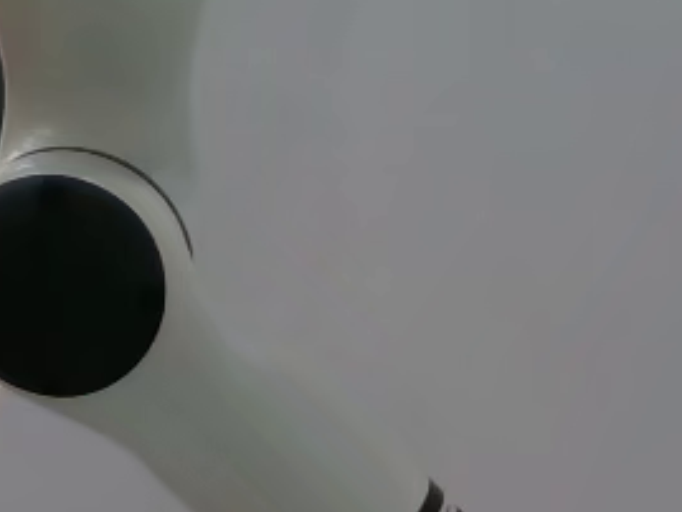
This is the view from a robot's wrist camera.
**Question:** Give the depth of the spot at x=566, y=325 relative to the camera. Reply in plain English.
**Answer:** The camera is separated from the spot at x=566, y=325 by 0.704 m.

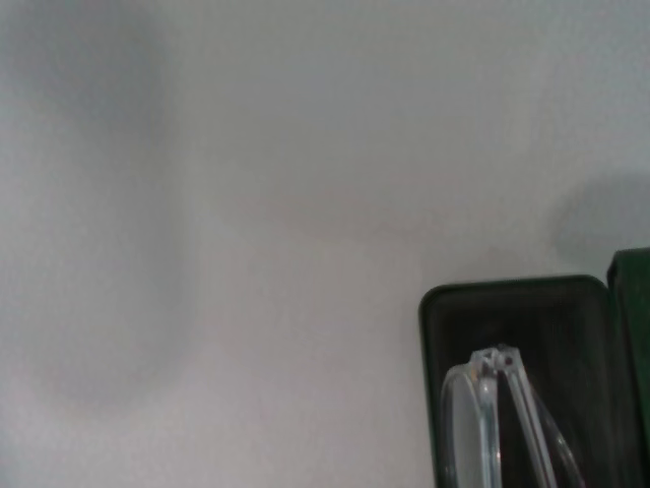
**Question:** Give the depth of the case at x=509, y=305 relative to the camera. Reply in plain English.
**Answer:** The camera is separated from the case at x=509, y=305 by 0.220 m.

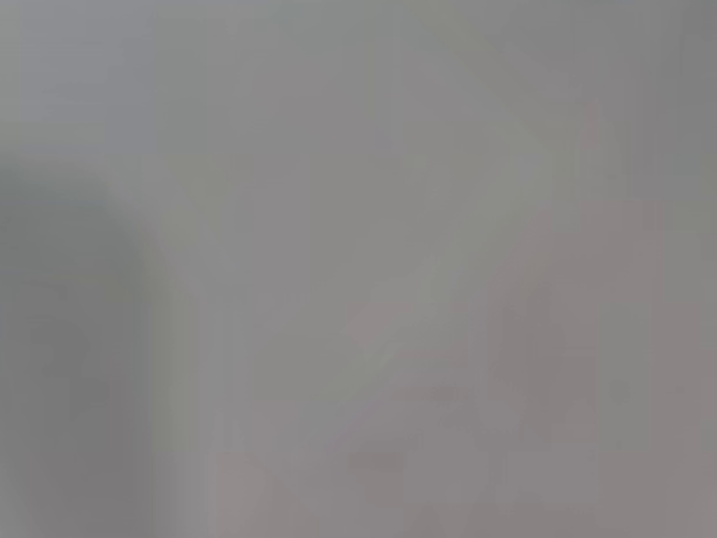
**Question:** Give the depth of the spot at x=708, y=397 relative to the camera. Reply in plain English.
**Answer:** The camera is separated from the spot at x=708, y=397 by 0.363 m.

